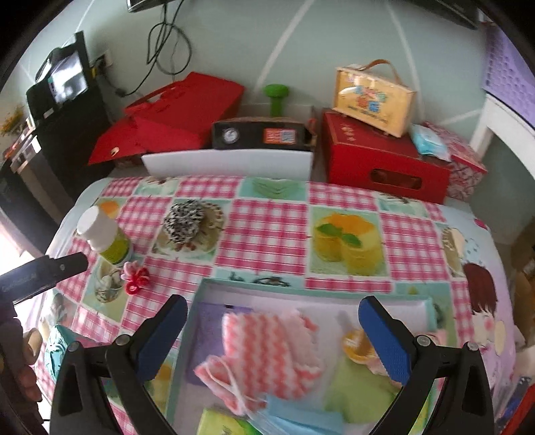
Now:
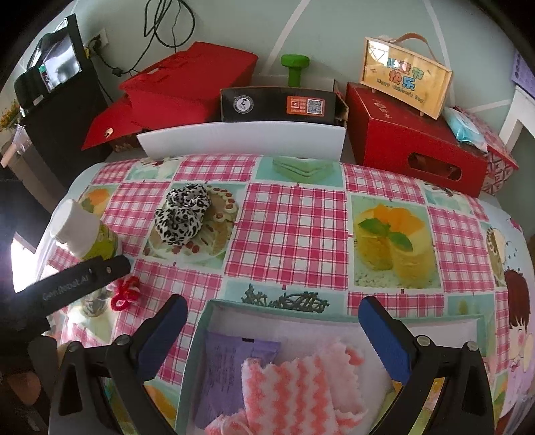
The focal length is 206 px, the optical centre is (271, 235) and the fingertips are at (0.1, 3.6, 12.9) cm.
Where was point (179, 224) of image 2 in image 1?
[182, 228]
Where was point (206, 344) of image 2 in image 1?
[199, 311]
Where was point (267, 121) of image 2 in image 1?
[249, 149]
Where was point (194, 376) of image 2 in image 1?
[189, 335]
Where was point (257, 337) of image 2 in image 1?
[237, 307]
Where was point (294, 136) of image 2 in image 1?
[270, 161]
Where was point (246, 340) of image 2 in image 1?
[228, 306]
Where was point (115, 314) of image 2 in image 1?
[127, 298]
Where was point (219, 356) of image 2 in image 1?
[209, 319]
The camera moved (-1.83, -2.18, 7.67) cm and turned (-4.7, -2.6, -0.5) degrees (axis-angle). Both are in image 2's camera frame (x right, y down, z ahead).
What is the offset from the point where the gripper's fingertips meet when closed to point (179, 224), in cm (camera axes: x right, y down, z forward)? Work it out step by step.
In image 1: (182, 228)
Lens distortion: too large to triangulate
Depth: about 19.0 cm
Right of the camera: about -9.1 cm
Down from the camera: about -1.1 cm
From the fingertips = (right, down, depth) - fingertips = (-9.1, -1.1, 19.0) - (0.1, 3.6, 12.9) = (-9.2, -4.7, 6.1) cm
Would the fingertips close on that exact spot? no
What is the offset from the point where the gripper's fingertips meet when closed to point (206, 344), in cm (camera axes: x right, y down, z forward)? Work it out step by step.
In image 1: (199, 311)
Lens distortion: too large to triangulate
Depth: about 14.5 cm
Right of the camera: about -5.2 cm
Down from the camera: about 8.8 cm
From the fingertips = (right, down, depth) - fingertips = (-5.2, 8.8, 14.5) - (0.1, 3.6, 12.9) = (-5.3, 5.2, 1.6) cm
Would the fingertips close on that exact spot? no
